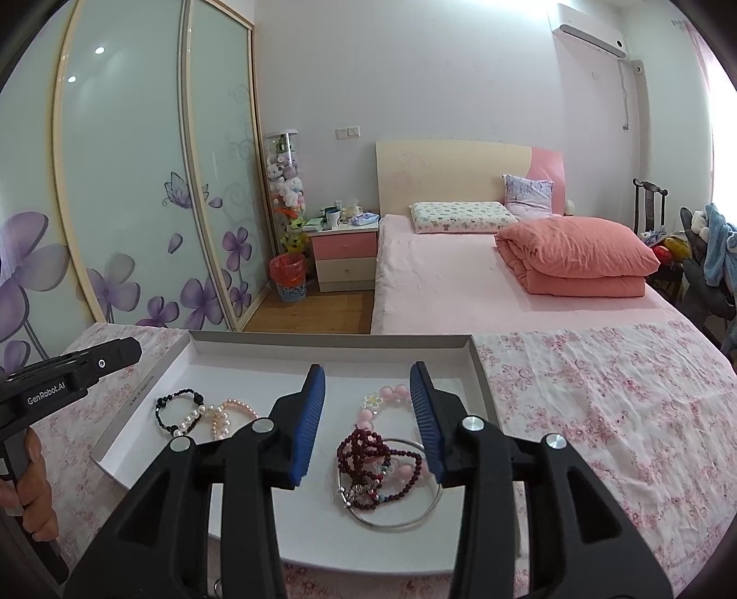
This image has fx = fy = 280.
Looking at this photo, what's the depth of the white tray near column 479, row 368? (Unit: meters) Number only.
0.225
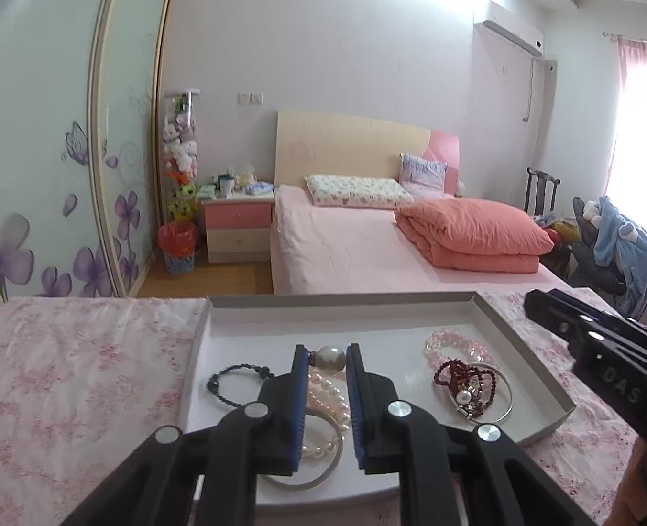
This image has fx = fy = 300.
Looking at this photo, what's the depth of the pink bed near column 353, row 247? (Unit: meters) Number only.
1.261
